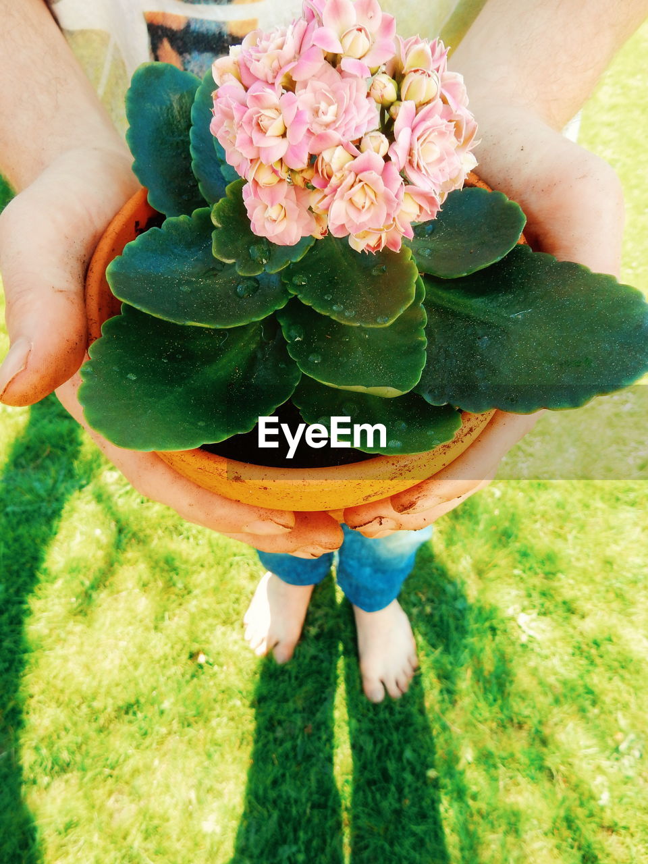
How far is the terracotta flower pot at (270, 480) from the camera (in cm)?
25.3
